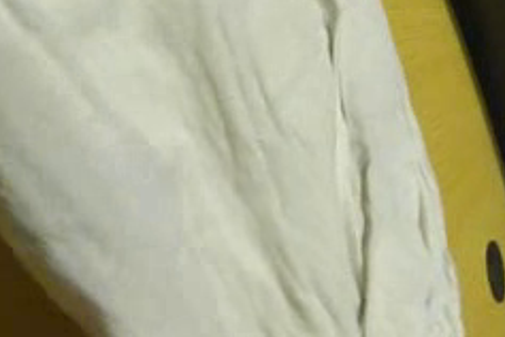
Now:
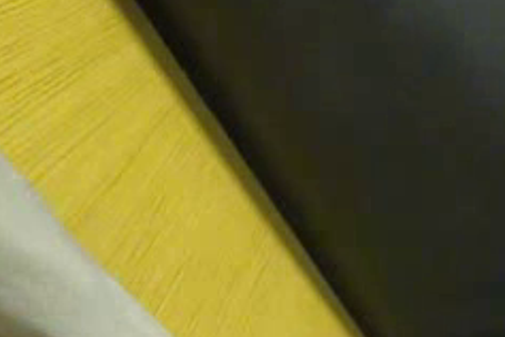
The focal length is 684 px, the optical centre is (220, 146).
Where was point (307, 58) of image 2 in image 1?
out of view
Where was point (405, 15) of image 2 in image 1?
out of view
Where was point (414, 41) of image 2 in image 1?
out of view
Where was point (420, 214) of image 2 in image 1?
out of view
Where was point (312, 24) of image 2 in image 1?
out of view
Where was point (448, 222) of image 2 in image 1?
out of view
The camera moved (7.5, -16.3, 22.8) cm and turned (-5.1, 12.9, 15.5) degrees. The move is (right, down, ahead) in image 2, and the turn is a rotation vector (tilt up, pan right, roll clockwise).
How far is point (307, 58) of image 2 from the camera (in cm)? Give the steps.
In image 1: out of view, so can't triangulate
Estimated depth ≈ 37.6 cm
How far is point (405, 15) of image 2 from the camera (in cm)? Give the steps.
In image 1: out of view, so can't triangulate
Estimated depth ≈ 34.1 cm
